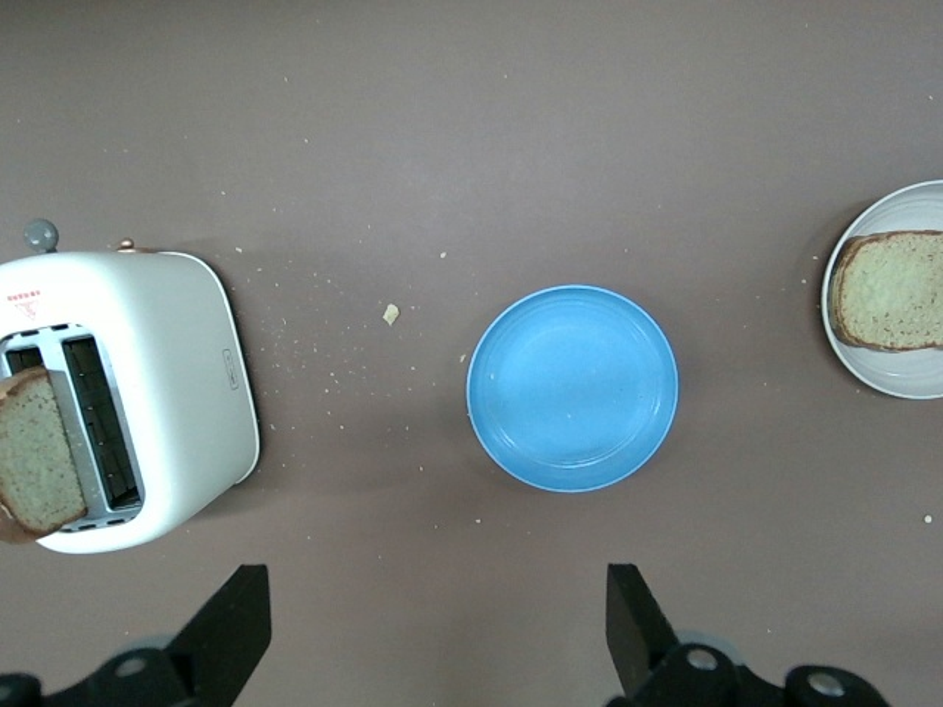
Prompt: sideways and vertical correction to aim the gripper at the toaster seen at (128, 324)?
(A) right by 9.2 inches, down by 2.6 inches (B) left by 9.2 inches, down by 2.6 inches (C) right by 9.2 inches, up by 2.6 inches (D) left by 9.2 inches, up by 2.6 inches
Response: (D) left by 9.2 inches, up by 2.6 inches

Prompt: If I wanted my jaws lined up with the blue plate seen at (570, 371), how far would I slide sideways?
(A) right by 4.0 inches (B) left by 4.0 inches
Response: (A) right by 4.0 inches

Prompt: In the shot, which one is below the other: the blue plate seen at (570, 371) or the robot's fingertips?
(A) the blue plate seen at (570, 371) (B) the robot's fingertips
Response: (B) the robot's fingertips

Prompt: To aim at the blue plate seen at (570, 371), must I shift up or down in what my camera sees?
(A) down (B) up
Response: (B) up

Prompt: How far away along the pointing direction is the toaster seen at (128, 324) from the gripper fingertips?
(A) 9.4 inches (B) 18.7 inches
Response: (A) 9.4 inches

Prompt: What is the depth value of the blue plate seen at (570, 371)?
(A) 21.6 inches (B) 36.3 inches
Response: (A) 21.6 inches

